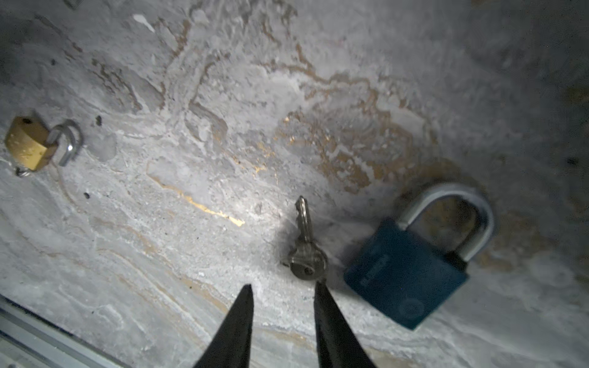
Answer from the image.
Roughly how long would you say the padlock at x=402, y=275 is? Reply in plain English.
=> Approximately 61 mm.
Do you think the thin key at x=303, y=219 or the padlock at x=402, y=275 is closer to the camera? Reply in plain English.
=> That would be the padlock.
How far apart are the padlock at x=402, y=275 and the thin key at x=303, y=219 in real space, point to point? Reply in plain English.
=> It comes to 49 mm.
